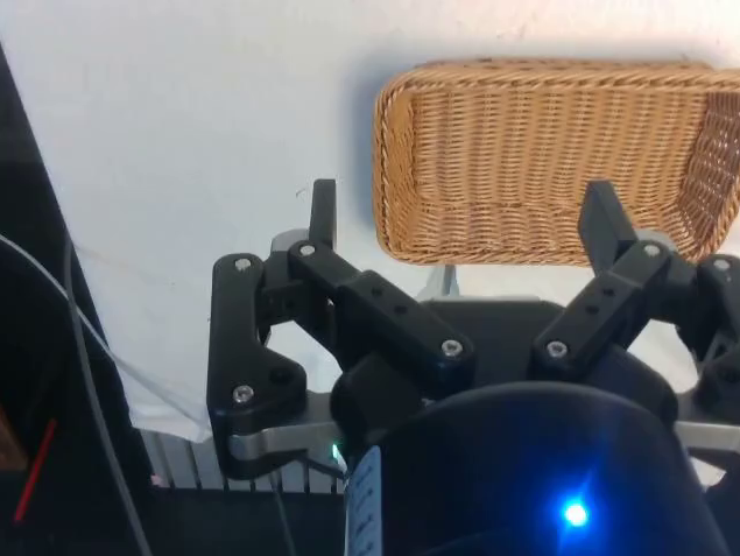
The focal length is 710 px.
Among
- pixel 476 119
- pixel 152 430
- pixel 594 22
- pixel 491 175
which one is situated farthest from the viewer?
pixel 152 430

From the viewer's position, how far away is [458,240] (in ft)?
2.13

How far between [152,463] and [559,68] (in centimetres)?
87.3

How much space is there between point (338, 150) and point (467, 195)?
0.12 m

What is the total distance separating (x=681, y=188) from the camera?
0.63 metres

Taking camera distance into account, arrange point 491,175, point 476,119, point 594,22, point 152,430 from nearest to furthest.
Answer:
point 594,22
point 476,119
point 491,175
point 152,430

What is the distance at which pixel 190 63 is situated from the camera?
0.58 m

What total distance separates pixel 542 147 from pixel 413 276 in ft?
0.64

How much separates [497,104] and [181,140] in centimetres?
27.4

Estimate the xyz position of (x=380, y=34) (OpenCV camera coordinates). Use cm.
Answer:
(0.8, -18.8, 55.2)

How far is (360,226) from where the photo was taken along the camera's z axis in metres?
0.69

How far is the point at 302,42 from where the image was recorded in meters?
0.56

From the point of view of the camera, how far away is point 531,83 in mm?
507

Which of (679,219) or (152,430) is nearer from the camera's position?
(679,219)

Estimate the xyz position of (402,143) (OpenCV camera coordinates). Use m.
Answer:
(0.027, -0.110, 0.583)

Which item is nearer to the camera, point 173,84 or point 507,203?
point 173,84

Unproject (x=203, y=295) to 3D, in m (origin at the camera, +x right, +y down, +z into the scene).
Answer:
(-0.180, 0.019, 0.768)

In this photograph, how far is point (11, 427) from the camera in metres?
1.19

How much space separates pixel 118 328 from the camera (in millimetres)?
811

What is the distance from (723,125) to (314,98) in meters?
0.33

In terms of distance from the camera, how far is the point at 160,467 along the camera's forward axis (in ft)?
3.69

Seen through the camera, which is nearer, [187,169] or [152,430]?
[187,169]

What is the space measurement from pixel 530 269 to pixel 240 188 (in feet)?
0.98
